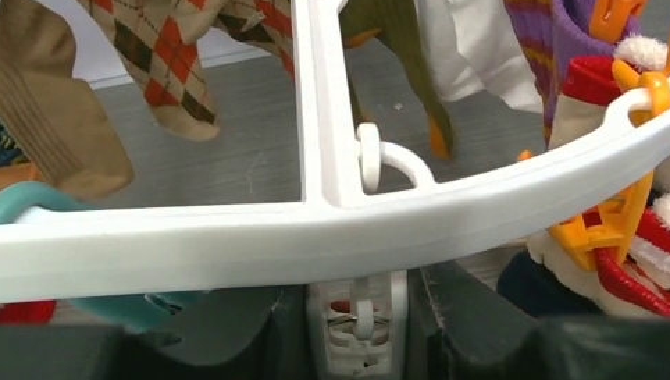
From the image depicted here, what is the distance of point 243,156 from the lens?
2.171 feet

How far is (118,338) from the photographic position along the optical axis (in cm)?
4.1

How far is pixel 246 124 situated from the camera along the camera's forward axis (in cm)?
68.1

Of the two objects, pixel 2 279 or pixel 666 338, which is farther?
pixel 2 279

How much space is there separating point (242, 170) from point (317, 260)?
1.862ft

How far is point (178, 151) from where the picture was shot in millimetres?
688

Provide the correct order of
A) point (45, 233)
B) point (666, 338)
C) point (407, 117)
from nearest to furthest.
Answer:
point (666, 338) → point (45, 233) → point (407, 117)

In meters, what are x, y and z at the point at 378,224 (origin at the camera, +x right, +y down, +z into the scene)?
(0.007, 0.005, 0.094)

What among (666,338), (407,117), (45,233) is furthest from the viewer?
(407,117)

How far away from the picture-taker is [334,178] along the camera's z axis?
0.10 metres

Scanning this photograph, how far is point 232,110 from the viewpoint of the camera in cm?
69.6

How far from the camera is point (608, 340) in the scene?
34 millimetres

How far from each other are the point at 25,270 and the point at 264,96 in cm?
61.7

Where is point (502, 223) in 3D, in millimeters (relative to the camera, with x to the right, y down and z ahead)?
(29, 6, 101)

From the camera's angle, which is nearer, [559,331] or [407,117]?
[559,331]

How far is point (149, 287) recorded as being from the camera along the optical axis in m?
0.09

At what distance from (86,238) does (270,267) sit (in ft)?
0.09

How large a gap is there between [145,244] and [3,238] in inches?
0.78

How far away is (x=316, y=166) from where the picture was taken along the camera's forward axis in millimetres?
102

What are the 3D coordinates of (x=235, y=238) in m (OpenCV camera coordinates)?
(-0.015, 0.007, 0.092)

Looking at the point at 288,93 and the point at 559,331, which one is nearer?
the point at 559,331

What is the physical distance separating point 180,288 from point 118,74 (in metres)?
0.73
